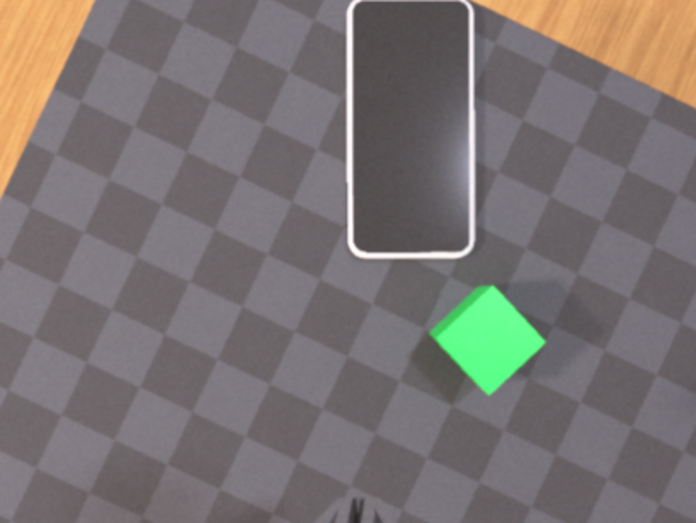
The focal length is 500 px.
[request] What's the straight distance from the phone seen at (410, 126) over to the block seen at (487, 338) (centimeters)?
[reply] around 12.6 cm
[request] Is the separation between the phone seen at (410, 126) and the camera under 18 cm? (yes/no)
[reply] no
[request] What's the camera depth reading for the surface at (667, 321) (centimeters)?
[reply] around 27.5 cm
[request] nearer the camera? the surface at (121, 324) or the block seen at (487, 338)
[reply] the block seen at (487, 338)
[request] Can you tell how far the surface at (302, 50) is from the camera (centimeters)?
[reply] around 30.1 cm
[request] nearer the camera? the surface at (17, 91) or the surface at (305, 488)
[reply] the surface at (305, 488)
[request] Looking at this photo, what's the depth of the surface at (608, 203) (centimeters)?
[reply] around 28.3 cm
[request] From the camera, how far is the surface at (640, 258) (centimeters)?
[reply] around 27.9 cm
